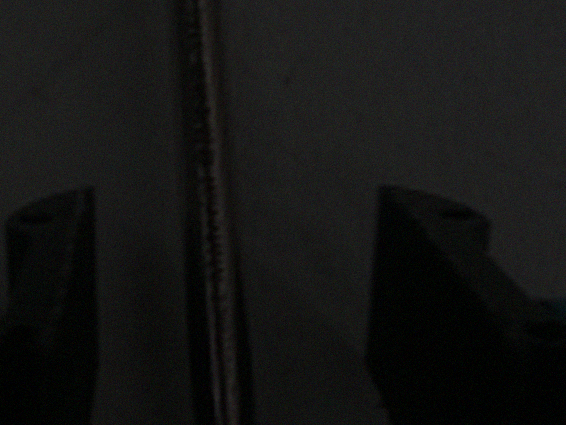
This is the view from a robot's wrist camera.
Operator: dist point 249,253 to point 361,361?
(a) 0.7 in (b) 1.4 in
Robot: a
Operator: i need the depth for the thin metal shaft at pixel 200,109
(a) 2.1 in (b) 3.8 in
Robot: b
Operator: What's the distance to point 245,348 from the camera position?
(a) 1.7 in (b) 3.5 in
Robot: b
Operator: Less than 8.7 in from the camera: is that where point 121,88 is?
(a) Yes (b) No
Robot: a
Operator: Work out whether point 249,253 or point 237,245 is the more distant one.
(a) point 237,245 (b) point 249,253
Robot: b
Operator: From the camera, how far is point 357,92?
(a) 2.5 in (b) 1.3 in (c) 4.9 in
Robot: c
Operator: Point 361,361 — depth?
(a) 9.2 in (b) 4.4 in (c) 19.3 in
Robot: b
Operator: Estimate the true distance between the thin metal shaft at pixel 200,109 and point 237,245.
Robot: 0.6 in
